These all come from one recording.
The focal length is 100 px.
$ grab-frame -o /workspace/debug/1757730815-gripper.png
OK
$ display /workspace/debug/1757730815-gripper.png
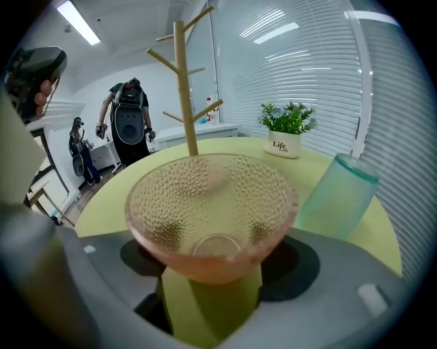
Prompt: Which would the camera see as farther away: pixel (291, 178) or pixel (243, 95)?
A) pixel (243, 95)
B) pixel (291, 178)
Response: A)

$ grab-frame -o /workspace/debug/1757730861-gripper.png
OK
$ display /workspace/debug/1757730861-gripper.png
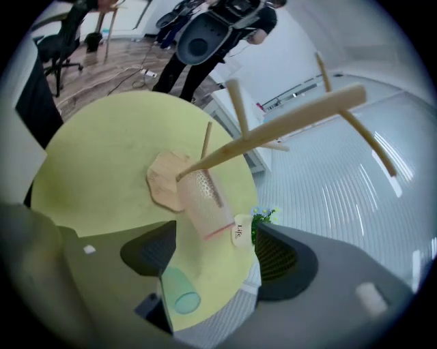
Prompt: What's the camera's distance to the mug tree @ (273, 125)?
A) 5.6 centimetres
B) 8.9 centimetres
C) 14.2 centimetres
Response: B)

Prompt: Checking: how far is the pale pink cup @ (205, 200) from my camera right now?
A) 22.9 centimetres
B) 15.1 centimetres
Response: B)

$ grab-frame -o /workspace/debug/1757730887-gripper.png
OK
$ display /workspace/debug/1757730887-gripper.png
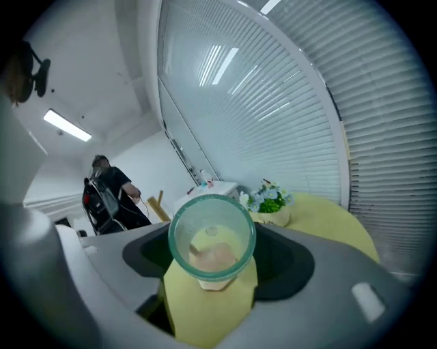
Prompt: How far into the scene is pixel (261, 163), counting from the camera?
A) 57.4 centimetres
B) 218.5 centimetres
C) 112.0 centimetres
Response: A)

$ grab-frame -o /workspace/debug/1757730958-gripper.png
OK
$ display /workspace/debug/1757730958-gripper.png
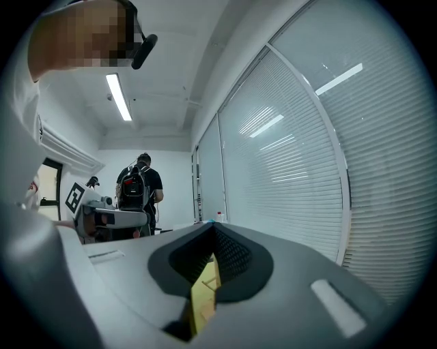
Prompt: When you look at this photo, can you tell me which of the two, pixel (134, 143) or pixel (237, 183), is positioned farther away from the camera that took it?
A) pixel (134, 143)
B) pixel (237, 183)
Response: A)

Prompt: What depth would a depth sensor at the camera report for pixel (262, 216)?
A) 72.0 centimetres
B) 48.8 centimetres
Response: A)

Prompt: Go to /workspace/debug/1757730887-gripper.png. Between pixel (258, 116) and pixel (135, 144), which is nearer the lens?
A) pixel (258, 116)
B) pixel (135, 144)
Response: A)

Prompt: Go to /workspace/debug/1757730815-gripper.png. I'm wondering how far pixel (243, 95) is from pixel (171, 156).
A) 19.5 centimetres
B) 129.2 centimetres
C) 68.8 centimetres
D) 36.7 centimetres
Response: C)

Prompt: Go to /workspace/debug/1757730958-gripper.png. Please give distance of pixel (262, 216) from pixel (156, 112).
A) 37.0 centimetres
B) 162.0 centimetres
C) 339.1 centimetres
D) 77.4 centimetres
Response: C)

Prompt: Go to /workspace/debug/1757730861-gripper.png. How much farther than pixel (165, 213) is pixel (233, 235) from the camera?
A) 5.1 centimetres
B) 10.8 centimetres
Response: B)

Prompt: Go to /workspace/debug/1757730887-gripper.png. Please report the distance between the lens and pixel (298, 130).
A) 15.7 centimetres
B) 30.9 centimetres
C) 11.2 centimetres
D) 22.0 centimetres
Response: B)

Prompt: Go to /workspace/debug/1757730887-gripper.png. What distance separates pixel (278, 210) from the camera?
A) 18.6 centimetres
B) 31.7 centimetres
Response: B)

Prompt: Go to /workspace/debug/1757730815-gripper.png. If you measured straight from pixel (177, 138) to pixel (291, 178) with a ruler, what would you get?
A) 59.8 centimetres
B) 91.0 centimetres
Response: A)

